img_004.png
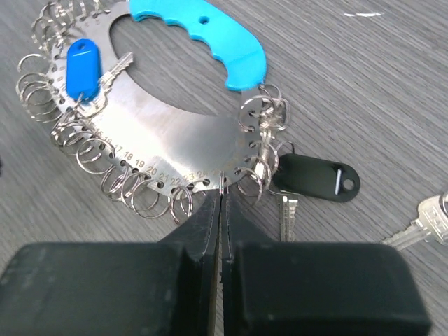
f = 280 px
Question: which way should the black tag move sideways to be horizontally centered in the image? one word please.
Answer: left

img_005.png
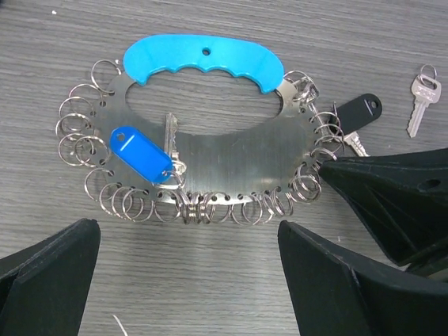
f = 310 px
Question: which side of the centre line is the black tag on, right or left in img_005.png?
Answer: right

